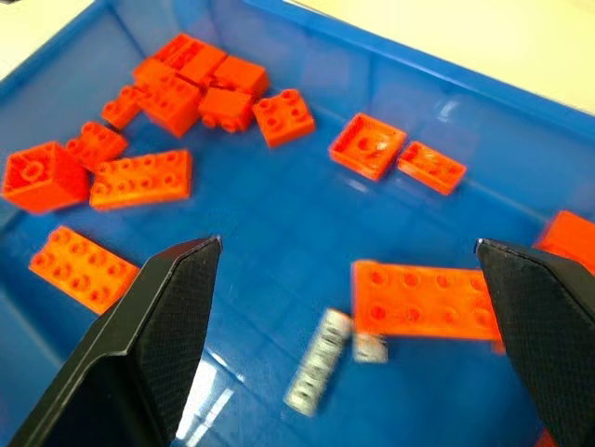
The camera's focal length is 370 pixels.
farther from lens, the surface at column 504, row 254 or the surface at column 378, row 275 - the surface at column 378, row 275
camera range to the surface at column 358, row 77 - 8.8 inches
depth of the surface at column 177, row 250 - 3.3 inches
